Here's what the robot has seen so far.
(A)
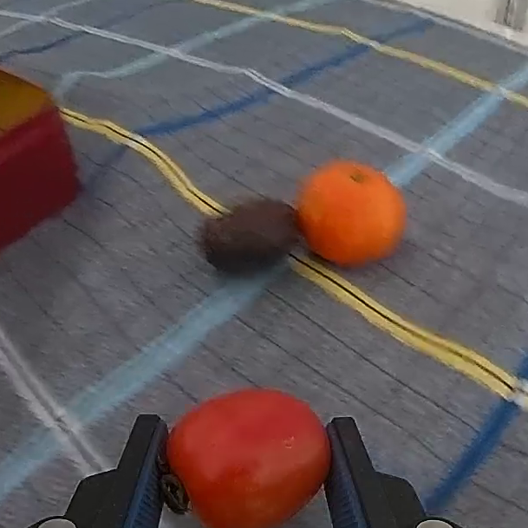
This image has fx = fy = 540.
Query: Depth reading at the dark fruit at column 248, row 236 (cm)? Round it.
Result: 19 centimeters.
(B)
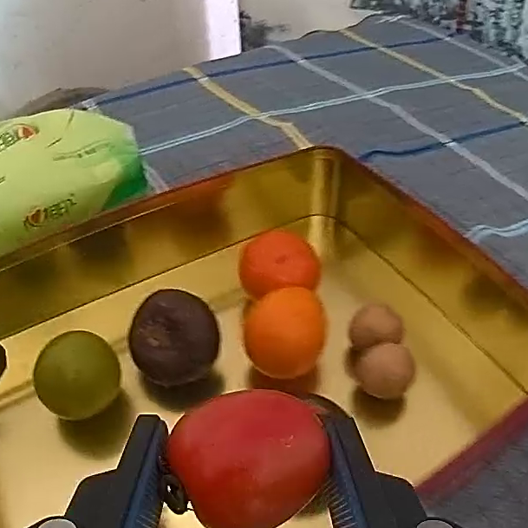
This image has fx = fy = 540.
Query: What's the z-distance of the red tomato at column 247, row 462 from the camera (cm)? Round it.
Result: 10 centimeters.
